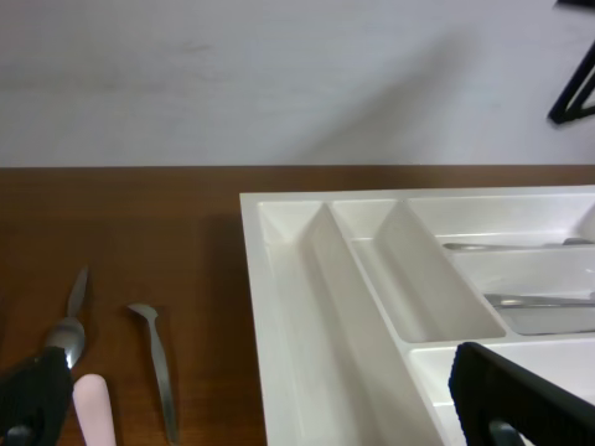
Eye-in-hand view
For alignment with the spoon at <66, 335>, what lateral step should the arm take, in cm? Just the number. Positive means left.

15.2

Forward distance along the gripper's pointing direction, fingertips to the spoon at <66, 335>, in cm? Just the number.

16.7

